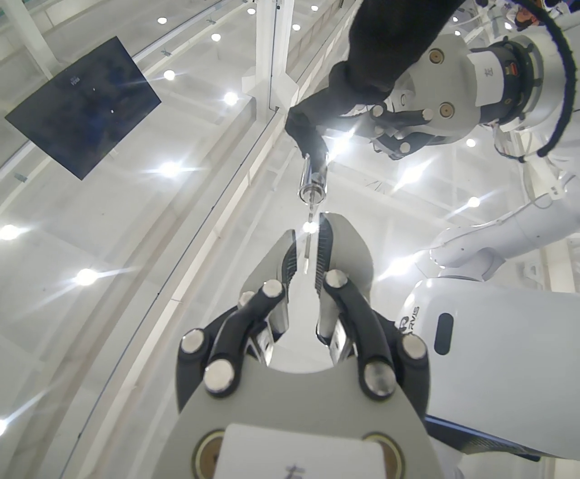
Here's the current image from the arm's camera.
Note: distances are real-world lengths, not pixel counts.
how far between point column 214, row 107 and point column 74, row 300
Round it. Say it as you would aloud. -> Thirteen feet
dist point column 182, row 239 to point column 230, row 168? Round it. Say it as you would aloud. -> Five feet
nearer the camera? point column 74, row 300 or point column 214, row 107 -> Point column 74, row 300
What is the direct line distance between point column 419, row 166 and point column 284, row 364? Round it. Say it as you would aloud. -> Fourteen feet
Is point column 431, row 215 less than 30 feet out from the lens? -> Yes
